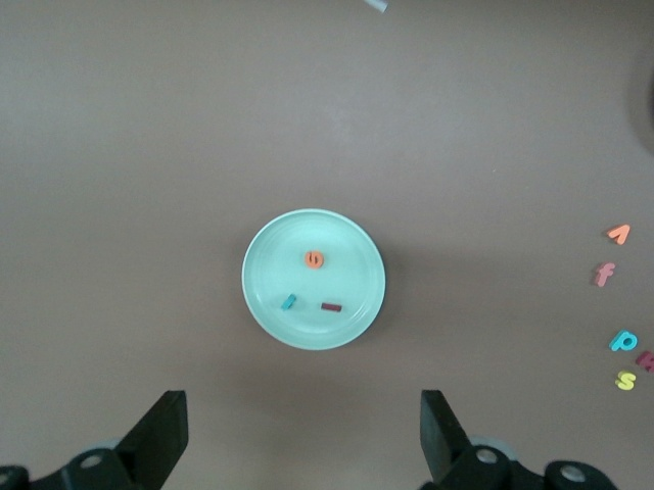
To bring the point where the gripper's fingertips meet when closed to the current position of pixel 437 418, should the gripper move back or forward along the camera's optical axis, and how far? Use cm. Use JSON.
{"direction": "back", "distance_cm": 3.8}

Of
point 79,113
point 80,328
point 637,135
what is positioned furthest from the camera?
point 80,328

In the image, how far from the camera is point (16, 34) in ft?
1.771

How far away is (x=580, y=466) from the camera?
0.318 feet

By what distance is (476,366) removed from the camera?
0.562 meters

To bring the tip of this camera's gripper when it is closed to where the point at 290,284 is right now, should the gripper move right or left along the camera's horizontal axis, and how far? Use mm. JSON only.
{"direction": "left", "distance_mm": 46}

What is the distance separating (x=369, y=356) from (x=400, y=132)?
0.317 metres

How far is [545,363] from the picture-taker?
551mm

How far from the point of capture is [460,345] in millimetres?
559

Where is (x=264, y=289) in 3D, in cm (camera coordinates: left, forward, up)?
(9.3, 56.1, -5.7)

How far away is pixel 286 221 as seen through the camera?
21.08 inches

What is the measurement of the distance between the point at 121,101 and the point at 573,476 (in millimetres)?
624

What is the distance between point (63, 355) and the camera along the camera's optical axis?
2.065 feet

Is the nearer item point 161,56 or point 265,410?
point 161,56

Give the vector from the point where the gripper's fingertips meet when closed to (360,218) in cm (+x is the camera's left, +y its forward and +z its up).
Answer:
(-5.1, 37.6, 10.4)

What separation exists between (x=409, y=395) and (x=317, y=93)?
1.458ft

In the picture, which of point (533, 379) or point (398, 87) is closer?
point (398, 87)

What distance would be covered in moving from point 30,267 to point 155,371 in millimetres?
250

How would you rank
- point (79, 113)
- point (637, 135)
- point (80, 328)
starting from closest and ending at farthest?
point (637, 135)
point (79, 113)
point (80, 328)

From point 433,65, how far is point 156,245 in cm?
45.2

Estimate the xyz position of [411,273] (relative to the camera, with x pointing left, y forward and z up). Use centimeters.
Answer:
(-11.2, 54.7, -3.3)

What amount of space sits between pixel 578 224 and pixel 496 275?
12.2 cm

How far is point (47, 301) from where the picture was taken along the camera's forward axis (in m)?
0.614

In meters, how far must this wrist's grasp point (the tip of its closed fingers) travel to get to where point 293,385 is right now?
0.458

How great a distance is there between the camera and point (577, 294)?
0.529 metres

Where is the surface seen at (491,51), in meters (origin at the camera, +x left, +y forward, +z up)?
(-0.198, 0.484, 0.244)

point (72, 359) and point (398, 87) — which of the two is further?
point (72, 359)
